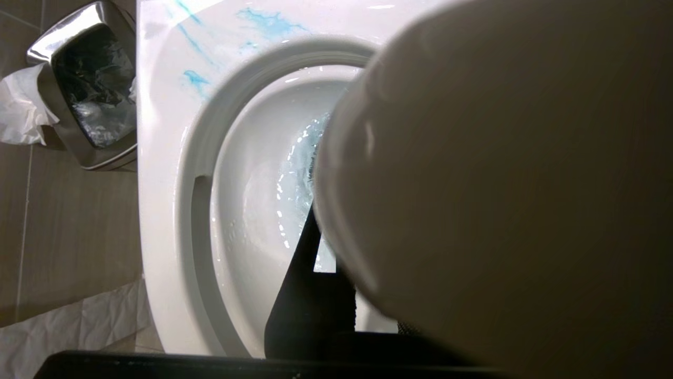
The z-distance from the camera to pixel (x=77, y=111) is 0.517 meters.
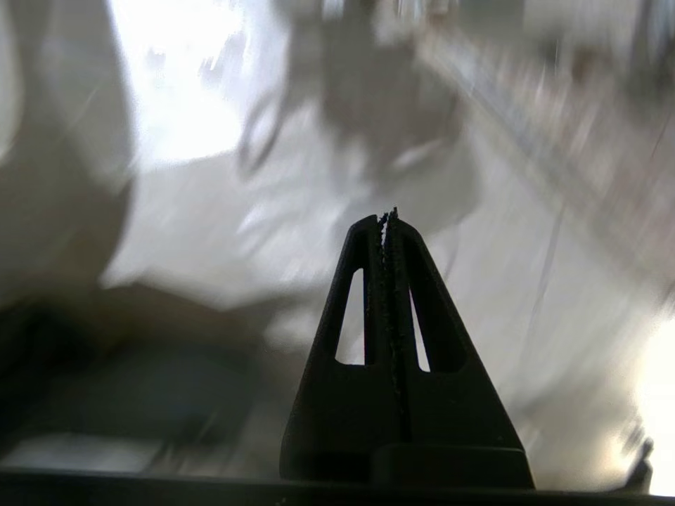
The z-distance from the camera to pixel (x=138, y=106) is 0.424 meters.
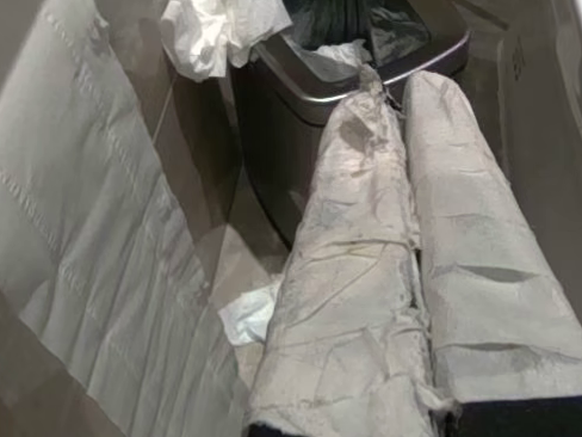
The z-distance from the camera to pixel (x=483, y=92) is 1.054 meters.
